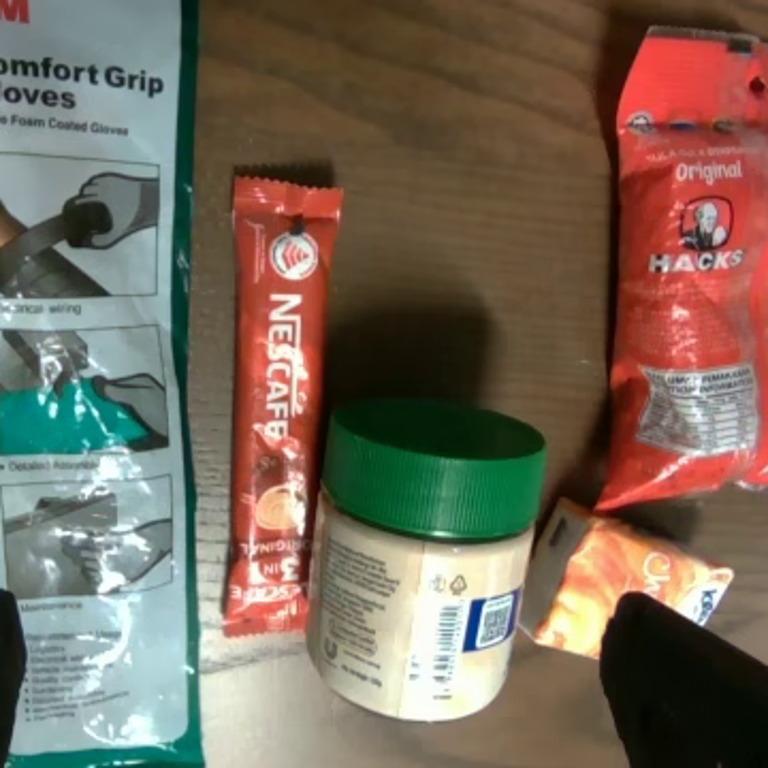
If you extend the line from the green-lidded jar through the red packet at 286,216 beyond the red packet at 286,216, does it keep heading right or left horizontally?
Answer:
left
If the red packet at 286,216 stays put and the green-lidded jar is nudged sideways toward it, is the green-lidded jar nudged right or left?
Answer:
left
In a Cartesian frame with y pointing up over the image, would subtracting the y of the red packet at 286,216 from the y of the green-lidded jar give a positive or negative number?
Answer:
negative
